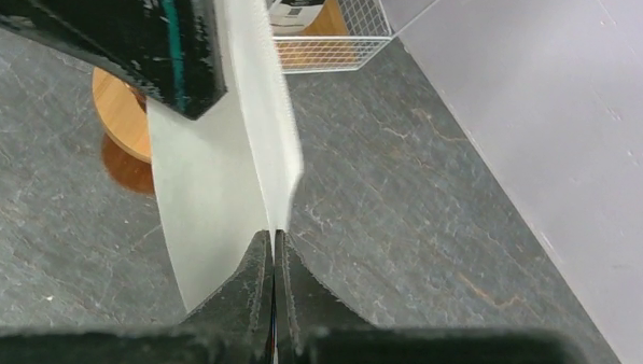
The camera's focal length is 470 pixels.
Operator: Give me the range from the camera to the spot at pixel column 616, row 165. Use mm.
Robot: 604 millimetres
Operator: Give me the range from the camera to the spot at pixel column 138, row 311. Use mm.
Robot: 427 millimetres
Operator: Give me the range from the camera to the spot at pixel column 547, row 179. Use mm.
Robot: 677 millimetres
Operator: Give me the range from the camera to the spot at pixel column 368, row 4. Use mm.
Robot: 663 millimetres
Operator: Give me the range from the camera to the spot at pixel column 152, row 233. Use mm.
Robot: 455 millimetres
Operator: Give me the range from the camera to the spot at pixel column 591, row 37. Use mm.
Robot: 554 millimetres
